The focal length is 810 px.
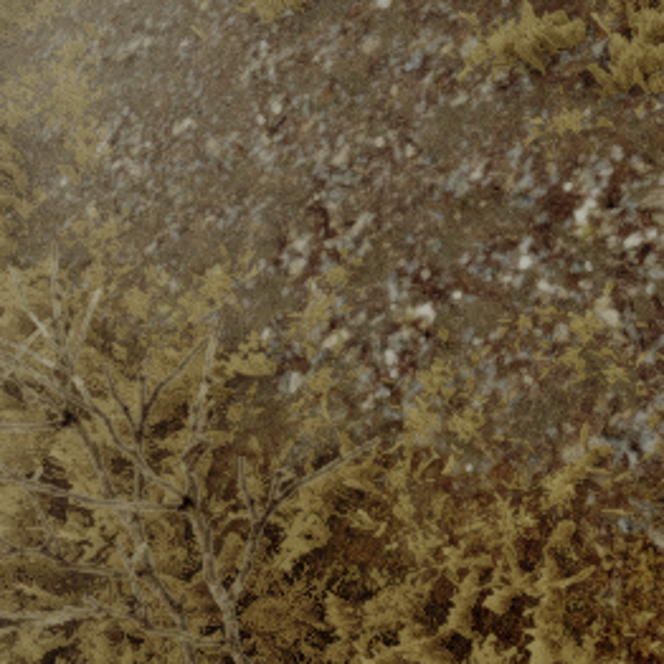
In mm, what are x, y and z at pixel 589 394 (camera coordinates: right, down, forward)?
(1503, 341, 4668)

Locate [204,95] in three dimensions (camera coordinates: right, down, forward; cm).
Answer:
(-118, -225, 750)

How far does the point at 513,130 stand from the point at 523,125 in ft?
0.26

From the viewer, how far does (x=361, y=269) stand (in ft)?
19.1

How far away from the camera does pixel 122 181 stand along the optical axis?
25.1 ft

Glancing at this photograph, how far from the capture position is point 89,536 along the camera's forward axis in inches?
222

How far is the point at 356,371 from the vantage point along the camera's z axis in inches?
219

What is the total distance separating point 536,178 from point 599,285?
0.93m

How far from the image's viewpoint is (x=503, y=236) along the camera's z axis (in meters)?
5.31

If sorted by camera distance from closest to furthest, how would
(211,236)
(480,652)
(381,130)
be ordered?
(480,652), (381,130), (211,236)

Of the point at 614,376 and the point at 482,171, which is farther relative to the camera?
the point at 482,171

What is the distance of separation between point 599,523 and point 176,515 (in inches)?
114

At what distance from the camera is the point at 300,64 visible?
696 cm

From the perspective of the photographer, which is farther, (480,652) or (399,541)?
(399,541)

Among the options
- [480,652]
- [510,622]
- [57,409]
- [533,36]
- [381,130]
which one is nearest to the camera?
[57,409]

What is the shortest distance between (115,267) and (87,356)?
0.91 metres

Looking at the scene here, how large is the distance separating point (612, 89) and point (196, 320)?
3558 millimetres

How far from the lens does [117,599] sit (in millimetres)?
5447

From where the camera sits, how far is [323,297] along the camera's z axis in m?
5.88

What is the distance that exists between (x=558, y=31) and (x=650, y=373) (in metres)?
2.50

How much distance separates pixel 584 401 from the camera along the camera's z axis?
4668 mm

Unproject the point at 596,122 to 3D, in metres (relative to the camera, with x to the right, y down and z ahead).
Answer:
(1.80, -1.42, 5.23)

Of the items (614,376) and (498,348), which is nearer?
(614,376)
